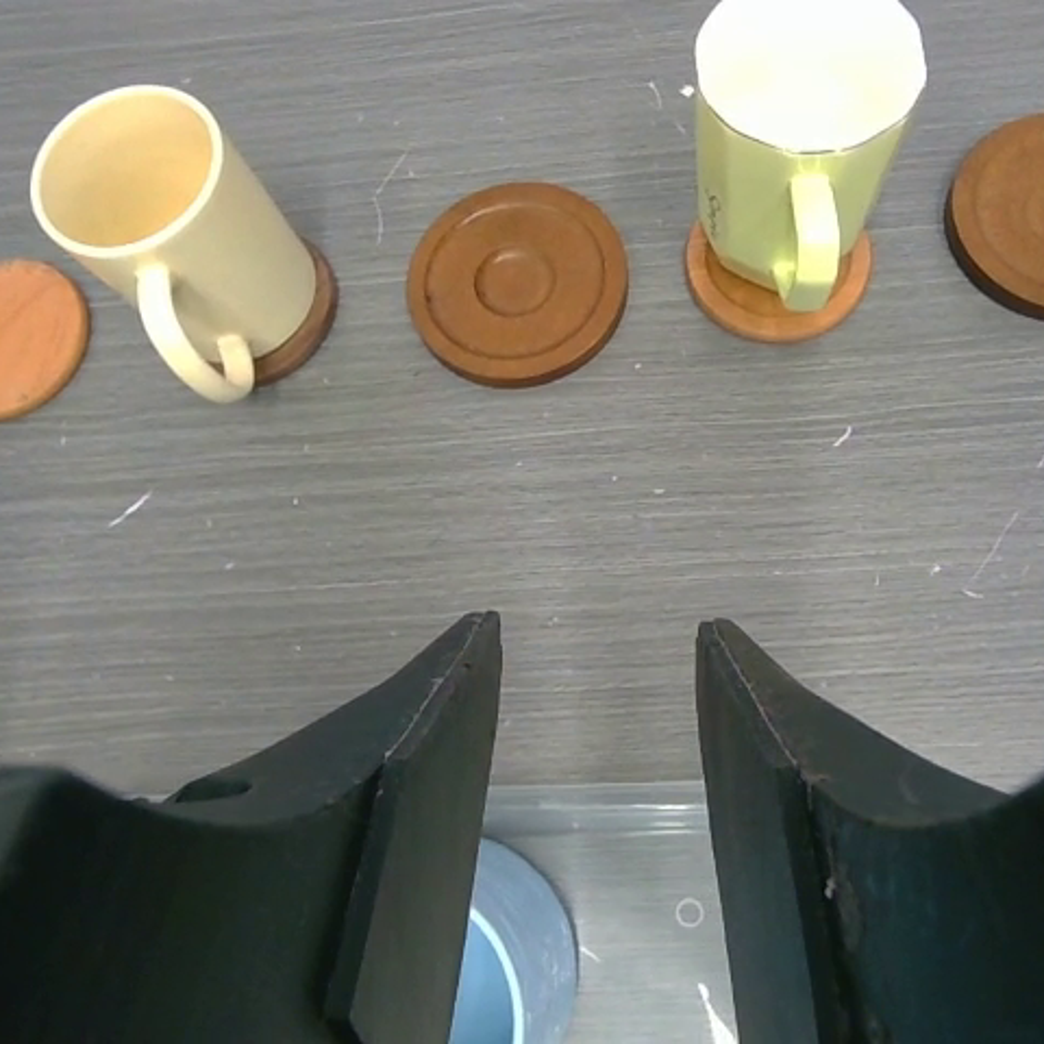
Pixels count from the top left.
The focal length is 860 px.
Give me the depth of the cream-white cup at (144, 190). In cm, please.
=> 38.1
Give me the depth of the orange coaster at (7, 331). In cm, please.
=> 43.7
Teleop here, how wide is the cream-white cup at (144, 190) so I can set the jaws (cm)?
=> 7.3
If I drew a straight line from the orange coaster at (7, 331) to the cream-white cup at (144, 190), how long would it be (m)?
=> 0.126
